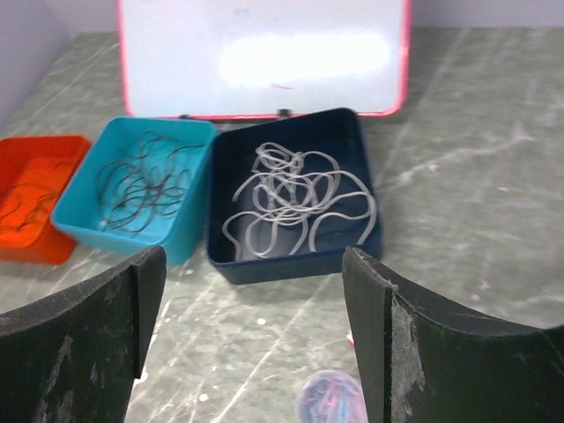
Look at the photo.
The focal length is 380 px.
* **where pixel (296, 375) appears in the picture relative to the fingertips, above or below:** below
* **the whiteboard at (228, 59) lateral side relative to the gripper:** left
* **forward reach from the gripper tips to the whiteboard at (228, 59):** 41.0 cm
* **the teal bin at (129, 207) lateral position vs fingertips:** 18.9 cm to the left
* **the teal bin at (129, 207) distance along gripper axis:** 26.6 cm
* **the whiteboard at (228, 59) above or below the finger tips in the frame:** above
